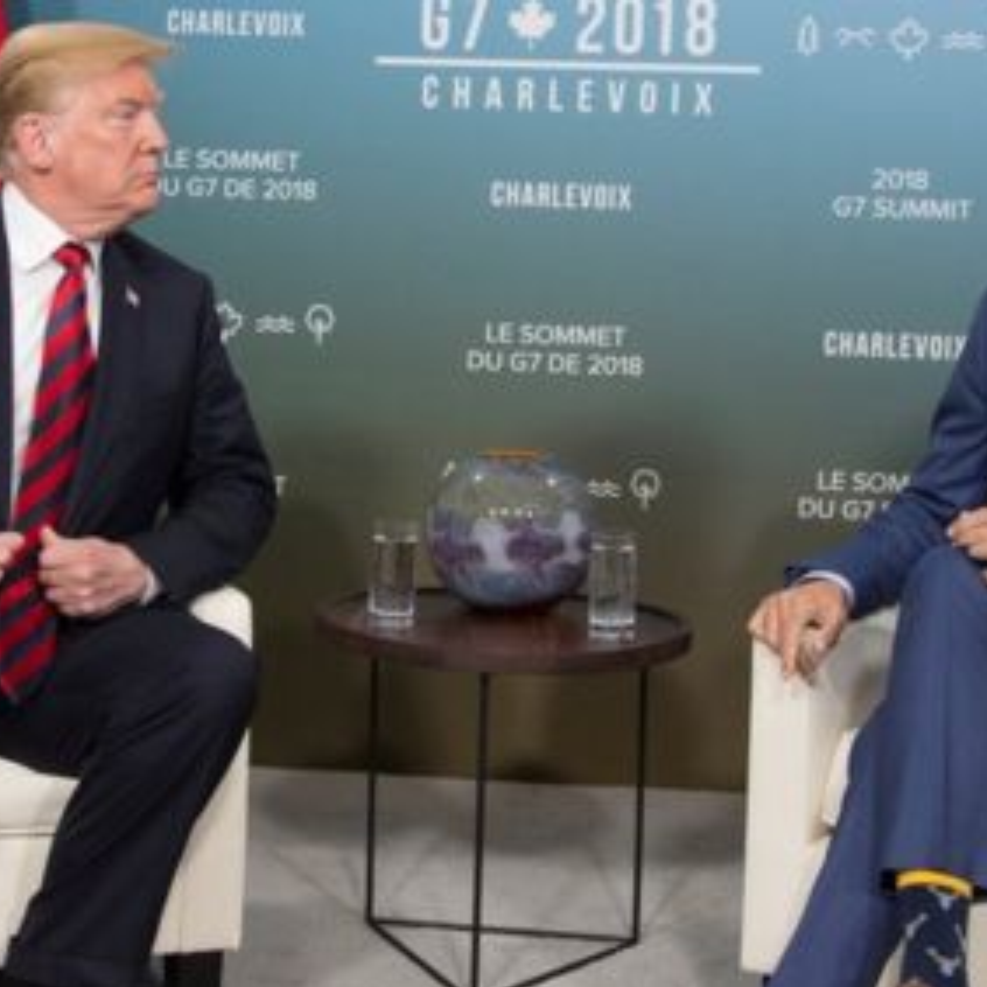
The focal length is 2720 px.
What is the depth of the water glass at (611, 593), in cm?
391.2
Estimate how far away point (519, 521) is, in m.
3.979
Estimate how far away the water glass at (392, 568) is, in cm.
395.3
